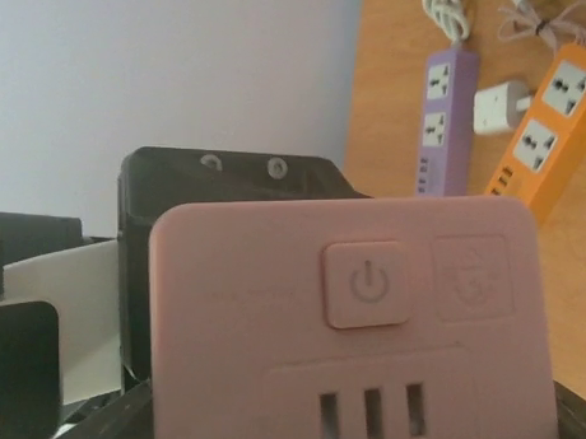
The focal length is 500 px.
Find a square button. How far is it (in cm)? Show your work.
Position in the image: (367, 285)
Edges: (363, 241), (368, 325)
Span in pixels = √((368 - 363)² + (325 - 241)²) = 84 px
Real span ≈ 1.2 cm
Depth = focal length · real span / span in pixels = 500 · 1.2 / 84 = 7.1 cm
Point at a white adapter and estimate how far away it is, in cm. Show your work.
Position in the image: (501, 107)
Edges: (497, 85), (505, 131)
Span in pixels = √((505 - 497)² + (131 - 85)²) = 47 px
Real span ≈ 4.3 cm
Depth = focal length · real span / span in pixels = 500 · 4.3 / 47 = 45.7 cm
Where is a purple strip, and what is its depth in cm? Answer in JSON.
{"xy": [443, 117], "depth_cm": 50.6}
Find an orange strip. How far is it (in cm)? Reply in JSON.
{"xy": [558, 130], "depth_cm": 38.6}
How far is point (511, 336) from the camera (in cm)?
7.8
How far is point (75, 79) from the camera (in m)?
0.621
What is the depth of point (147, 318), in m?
0.146
